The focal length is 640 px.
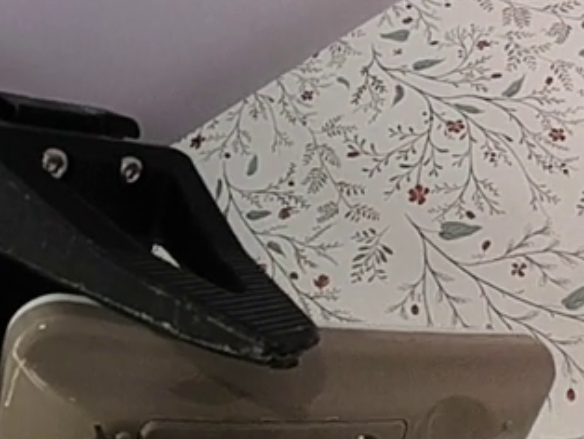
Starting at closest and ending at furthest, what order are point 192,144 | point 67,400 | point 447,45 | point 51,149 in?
point 67,400, point 51,149, point 447,45, point 192,144

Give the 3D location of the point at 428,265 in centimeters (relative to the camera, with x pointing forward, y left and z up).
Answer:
(46.7, -10.2, -3.5)

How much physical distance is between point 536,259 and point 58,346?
40.2 cm

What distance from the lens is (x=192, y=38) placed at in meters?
0.648

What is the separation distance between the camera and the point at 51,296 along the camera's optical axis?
101 millimetres

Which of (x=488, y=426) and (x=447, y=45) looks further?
(x=447, y=45)

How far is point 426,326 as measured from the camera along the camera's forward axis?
0.439 meters

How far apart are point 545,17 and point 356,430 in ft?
1.833

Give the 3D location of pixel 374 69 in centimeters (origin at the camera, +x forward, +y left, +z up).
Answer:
(61.4, -8.3, 14.7)

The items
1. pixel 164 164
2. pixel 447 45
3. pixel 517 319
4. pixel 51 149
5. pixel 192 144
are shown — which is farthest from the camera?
pixel 192 144

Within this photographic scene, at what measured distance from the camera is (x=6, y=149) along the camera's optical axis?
114mm

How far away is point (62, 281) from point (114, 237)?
0.012 meters

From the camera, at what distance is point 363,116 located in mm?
583

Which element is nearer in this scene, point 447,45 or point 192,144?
point 447,45

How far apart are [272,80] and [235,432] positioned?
65.1 cm

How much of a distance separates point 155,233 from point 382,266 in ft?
1.138

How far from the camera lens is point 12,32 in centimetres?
55.5

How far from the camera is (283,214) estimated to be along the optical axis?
0.548 m

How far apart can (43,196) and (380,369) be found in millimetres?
72

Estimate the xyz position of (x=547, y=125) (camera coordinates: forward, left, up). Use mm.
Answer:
(498, -215, 73)

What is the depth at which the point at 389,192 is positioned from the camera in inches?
20.50

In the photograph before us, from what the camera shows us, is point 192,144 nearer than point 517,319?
No

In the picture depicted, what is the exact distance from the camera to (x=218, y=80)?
694mm
